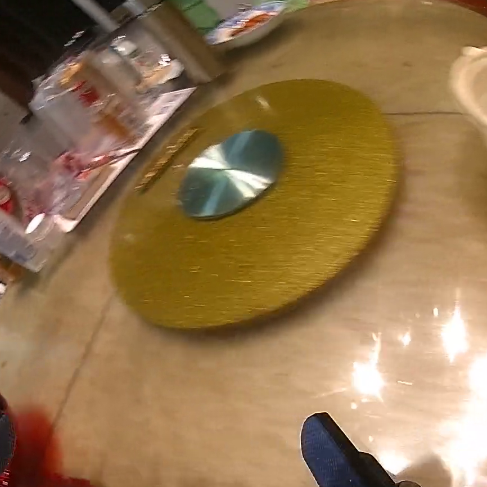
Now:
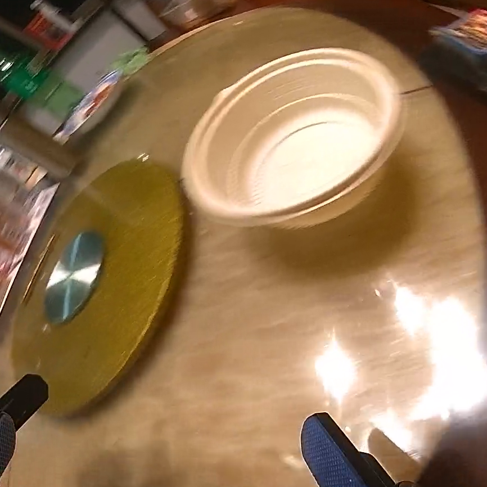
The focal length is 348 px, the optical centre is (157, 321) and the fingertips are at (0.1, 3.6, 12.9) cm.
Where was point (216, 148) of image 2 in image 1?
[479, 80]
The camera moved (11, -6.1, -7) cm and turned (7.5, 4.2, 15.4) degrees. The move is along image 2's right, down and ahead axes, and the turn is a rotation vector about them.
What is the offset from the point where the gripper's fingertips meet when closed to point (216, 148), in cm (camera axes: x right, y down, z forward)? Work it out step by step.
In image 1: (479, 80)
Lens distortion: too large to triangulate
Estimated depth ≈ 21.8 cm
Right of the camera ≈ 4.1 cm
Down from the camera ≈ -12.0 cm
Offset = (right, down, depth) - fingertips = (4.1, -12.0, 21.8) - (0.1, 3.6, 12.9) = (4.0, -15.6, 8.9) cm
Would closing now pinch that exact spot? no
